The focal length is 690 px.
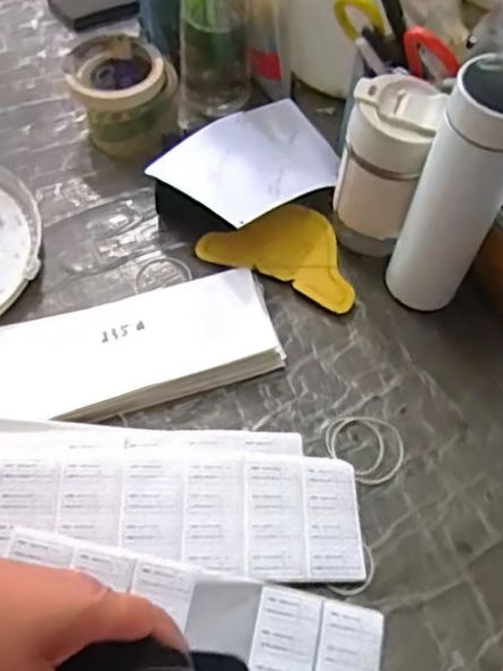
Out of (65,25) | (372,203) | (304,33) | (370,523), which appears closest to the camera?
(370,523)

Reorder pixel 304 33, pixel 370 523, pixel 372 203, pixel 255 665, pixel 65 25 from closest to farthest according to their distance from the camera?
1. pixel 255 665
2. pixel 370 523
3. pixel 372 203
4. pixel 304 33
5. pixel 65 25

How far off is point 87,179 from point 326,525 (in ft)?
1.295

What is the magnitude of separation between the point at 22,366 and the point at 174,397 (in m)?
0.118

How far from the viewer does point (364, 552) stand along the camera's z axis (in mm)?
497

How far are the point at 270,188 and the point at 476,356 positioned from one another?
229mm

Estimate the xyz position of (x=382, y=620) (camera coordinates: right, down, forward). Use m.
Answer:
(0.089, 0.191, 0.480)

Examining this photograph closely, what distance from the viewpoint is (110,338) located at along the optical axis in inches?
21.95

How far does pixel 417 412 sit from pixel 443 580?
0.127m

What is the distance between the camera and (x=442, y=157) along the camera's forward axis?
483 mm

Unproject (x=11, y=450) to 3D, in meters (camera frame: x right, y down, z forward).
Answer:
(-0.169, 0.081, 0.502)

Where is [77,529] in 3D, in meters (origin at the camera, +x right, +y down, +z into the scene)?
(-0.117, 0.130, 0.482)

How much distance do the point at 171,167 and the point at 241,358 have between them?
18.6 centimetres

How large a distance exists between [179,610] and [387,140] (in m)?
0.367

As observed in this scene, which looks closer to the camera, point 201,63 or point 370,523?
point 370,523

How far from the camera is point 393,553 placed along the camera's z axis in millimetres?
503

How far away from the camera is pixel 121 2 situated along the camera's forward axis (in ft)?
2.545

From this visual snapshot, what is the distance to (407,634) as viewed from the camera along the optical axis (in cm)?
47.8

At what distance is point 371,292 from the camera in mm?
616

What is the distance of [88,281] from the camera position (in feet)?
2.010

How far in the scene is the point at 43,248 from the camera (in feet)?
2.035

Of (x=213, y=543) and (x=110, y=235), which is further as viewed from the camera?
(x=110, y=235)
